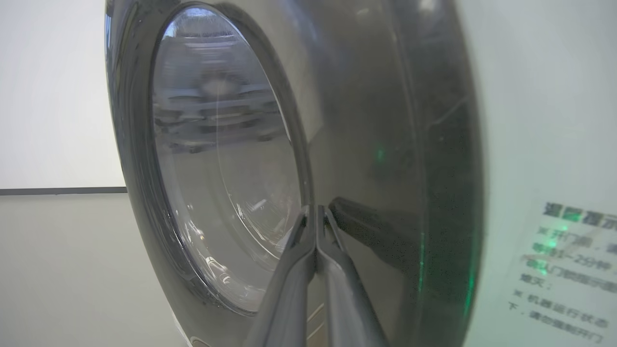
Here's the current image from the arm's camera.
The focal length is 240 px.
### Check whether the spot at pixel [142, 297] lies at a greater depth than the spot at pixel [128, 254]. Format: JSON
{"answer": false}

### How far is the spot at pixel [96, 273] from where the picture was taken (cm)? Format: JSON
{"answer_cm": 72.4}

### The spot at pixel [112, 268]: more than 170 centimeters from the lens or not? Format: JSON
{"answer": false}

### Depth reading at the spot at pixel [114, 284] (cm)? Format: JSON
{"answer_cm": 69.3}

### Tell me how far it is between the spot at pixel [128, 254] and the spot at pixel [112, 268]. [cm] Format: JSON
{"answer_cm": 6.7}

